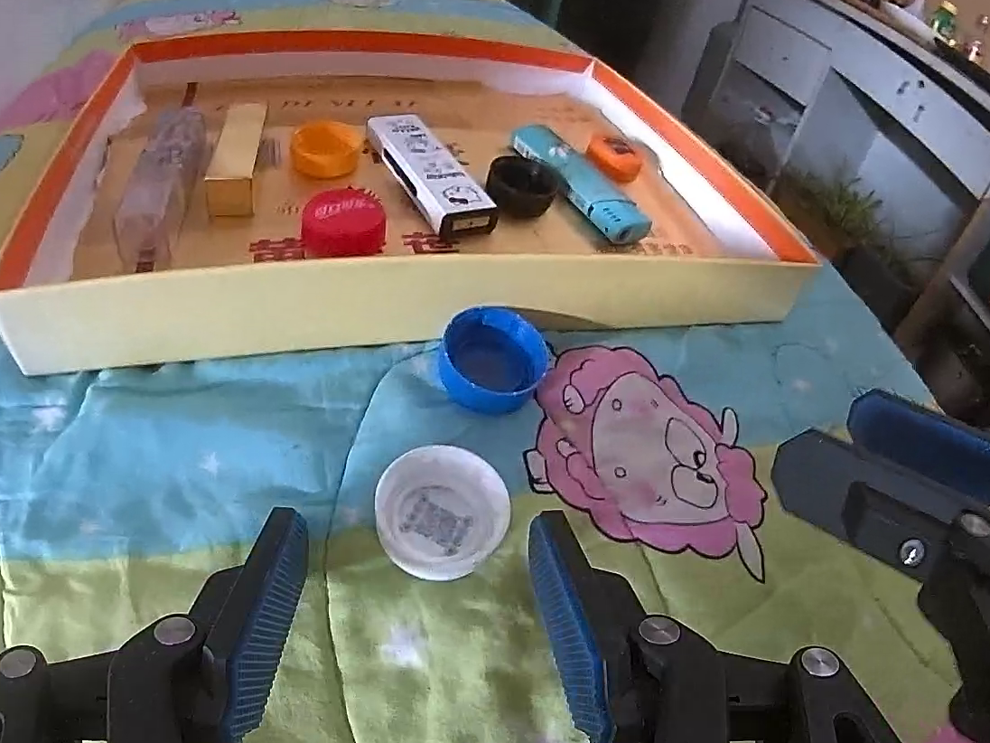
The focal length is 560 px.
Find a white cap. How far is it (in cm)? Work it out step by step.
Location: (442, 511)
Opposite edges: (374, 513), (510, 513)
Size in pixels = 510 - 374 = 136 px
Actual size ≈ 3.1 cm
Depth = focal length × actual size / size in pixels = 560 × 3.1 / 136 = 12.8 cm
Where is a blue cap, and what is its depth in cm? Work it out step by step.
Location: (493, 359)
Opposite edges: (442, 336), (537, 383)
Size in pixels = √((537 - 442)² + (383 - 336)²) = 106 px
Actual size ≈ 3.0 cm
Depth = focal length × actual size / size in pixels = 560 × 3.0 / 106 = 15.8 cm
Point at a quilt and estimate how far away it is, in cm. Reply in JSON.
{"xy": [70, 482], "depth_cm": 12.0}
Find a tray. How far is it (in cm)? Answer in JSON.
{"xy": [388, 320], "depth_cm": 15.7}
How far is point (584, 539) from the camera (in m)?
0.13
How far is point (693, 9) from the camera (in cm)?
172.5
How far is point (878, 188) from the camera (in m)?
1.09
